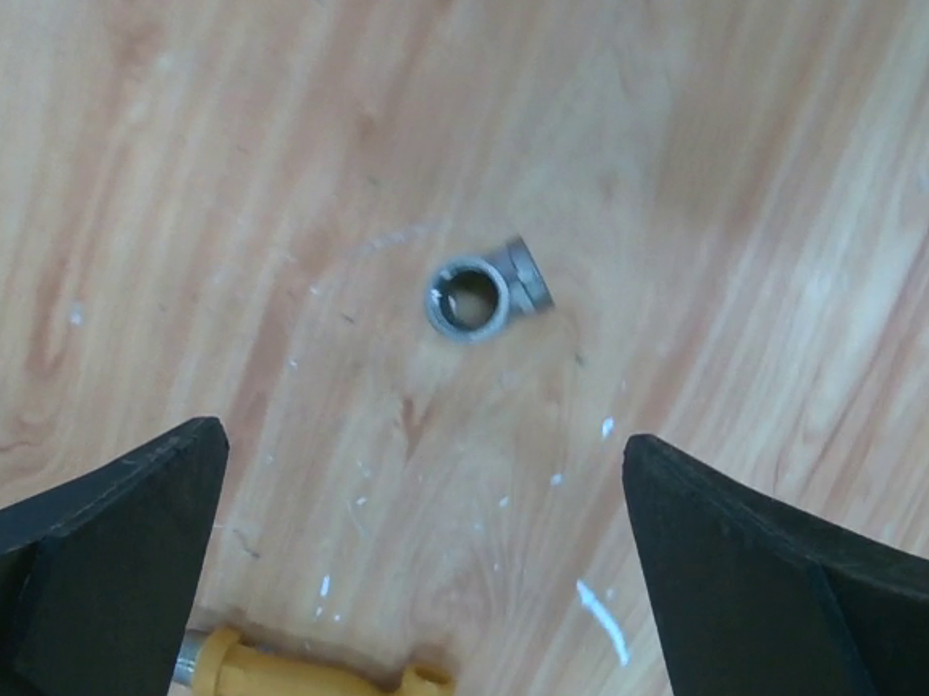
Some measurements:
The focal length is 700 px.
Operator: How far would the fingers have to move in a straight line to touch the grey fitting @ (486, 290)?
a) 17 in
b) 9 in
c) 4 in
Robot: c) 4 in
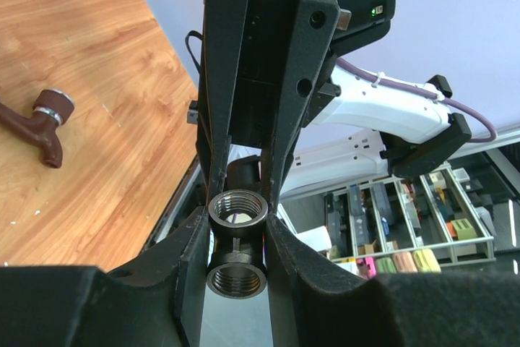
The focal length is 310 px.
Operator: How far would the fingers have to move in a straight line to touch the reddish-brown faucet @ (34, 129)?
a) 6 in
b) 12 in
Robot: b) 12 in
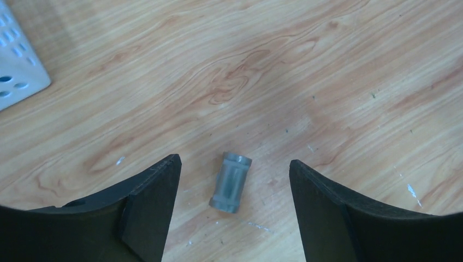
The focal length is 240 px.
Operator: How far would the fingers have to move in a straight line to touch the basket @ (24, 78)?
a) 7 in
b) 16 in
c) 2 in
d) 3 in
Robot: a) 7 in
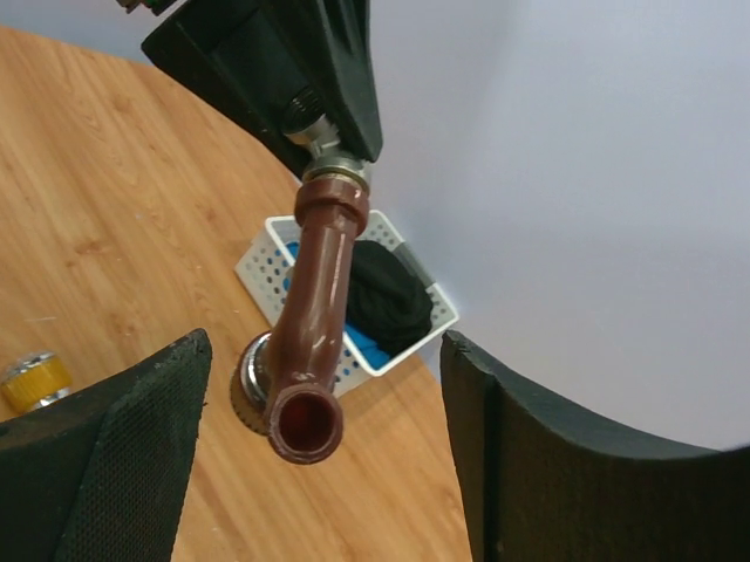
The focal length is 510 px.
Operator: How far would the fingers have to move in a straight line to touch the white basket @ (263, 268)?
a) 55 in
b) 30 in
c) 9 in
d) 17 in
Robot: d) 17 in
